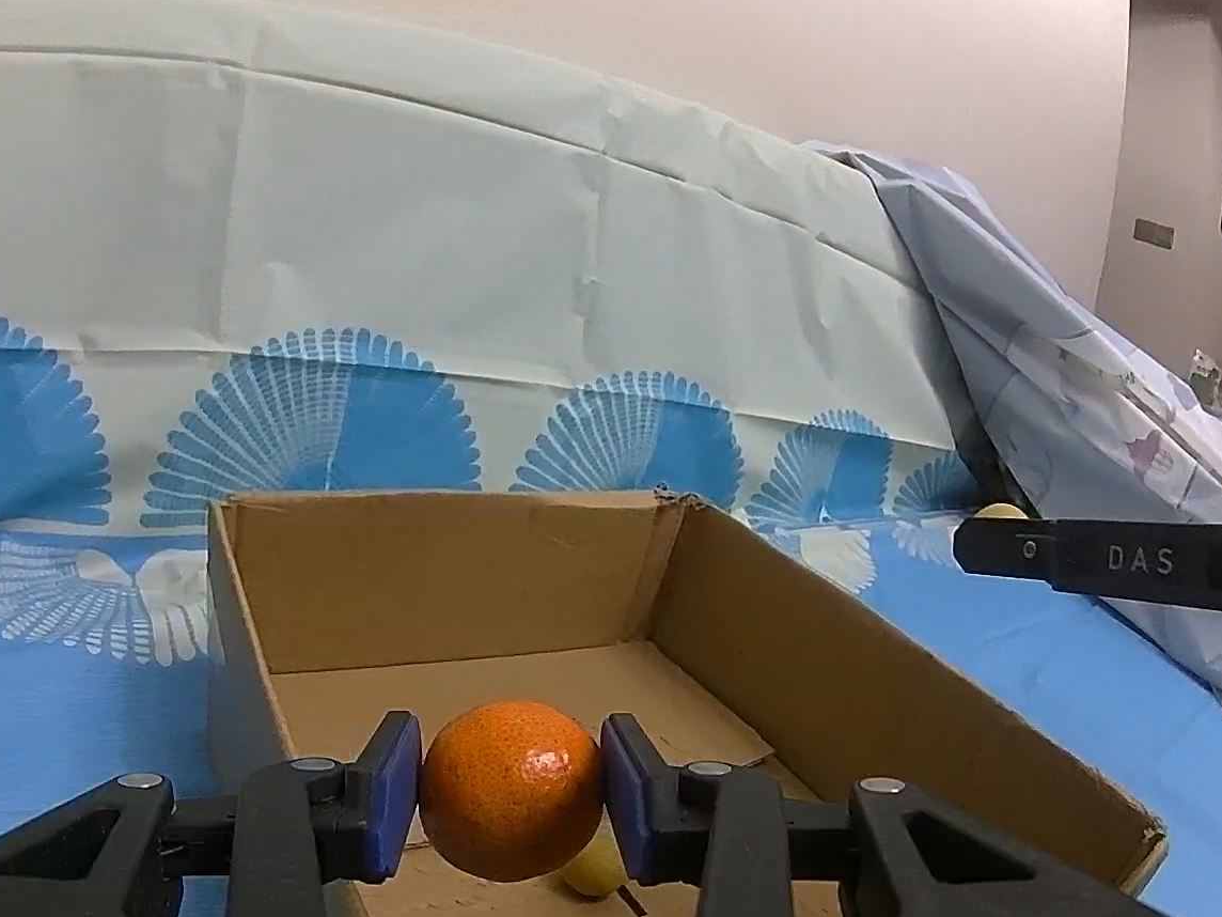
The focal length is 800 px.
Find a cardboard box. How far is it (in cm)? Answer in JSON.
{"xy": [350, 608], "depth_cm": 41.4}
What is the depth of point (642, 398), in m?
0.737
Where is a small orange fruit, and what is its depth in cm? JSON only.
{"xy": [511, 782], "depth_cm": 13.1}
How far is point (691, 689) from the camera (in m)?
0.470
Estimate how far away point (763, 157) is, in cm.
76.3
